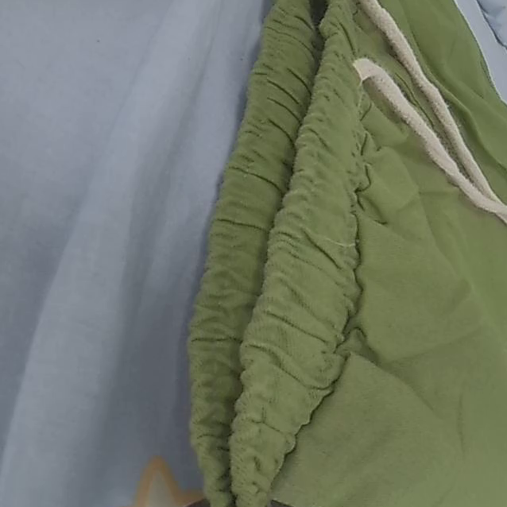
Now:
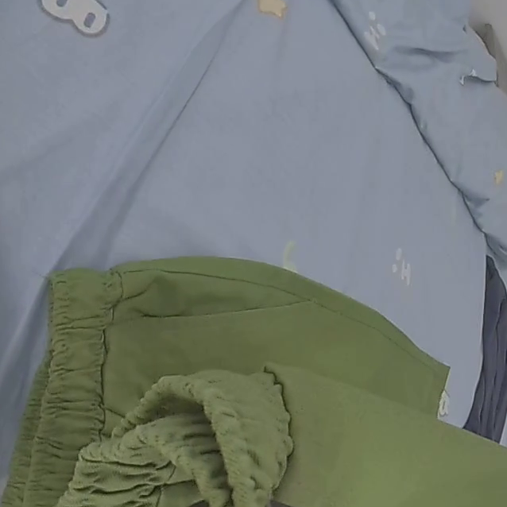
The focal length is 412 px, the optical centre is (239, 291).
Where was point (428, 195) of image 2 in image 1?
out of view
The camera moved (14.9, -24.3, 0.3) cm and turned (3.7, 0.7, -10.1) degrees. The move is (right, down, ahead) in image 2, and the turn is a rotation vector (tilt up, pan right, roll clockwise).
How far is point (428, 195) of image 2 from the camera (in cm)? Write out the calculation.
Match in image 1: out of view, so can't triangulate
Estimated depth ≈ 52.9 cm
